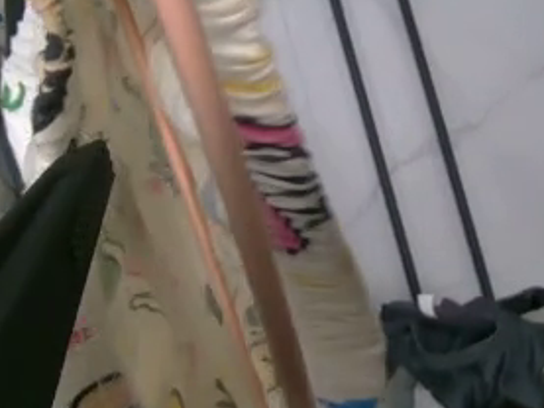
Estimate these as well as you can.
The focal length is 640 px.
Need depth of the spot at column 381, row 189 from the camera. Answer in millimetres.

1146 mm

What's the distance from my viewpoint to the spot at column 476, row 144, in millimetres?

1210 mm

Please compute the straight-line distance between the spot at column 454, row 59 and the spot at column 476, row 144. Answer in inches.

6.8 in

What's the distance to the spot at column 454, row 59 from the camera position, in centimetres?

122.4 cm

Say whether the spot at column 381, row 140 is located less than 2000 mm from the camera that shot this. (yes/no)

Yes

